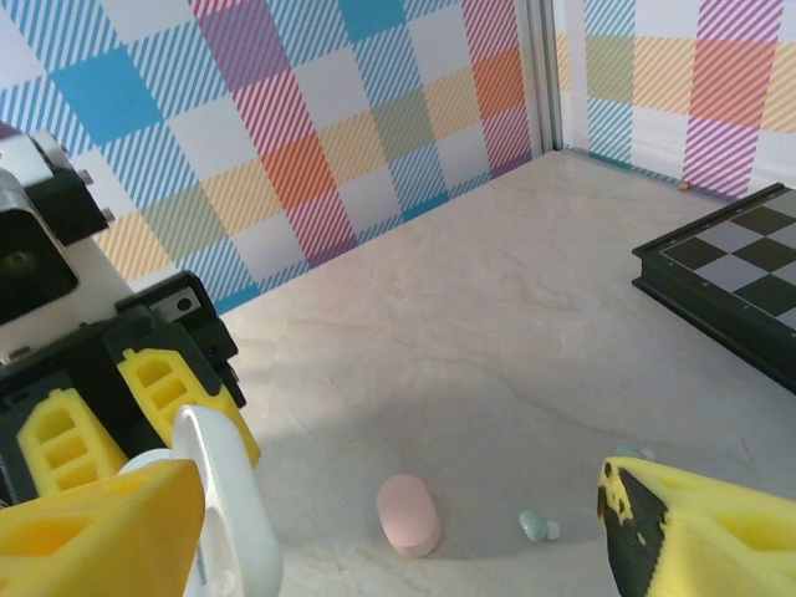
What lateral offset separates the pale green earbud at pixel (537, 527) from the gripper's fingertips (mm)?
98 millimeters right

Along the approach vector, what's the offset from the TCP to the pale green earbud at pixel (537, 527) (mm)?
163 millimeters

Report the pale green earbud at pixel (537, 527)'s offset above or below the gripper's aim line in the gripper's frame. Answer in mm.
215 millimeters down

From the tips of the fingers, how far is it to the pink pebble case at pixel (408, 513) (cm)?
28.9 centimeters

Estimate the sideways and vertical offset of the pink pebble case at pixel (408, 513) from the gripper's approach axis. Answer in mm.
10 millimeters right; 224 millimeters down

